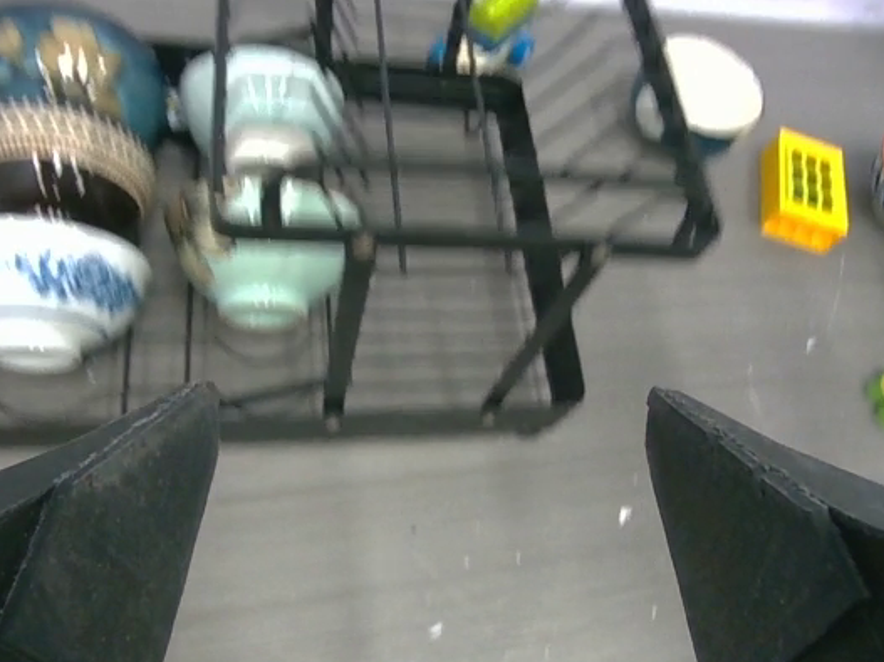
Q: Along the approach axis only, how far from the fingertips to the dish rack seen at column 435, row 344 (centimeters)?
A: 23.7
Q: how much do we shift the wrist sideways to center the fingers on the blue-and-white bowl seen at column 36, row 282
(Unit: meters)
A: 0.205 to the left
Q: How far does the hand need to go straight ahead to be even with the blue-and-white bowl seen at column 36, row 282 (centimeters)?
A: 16.8
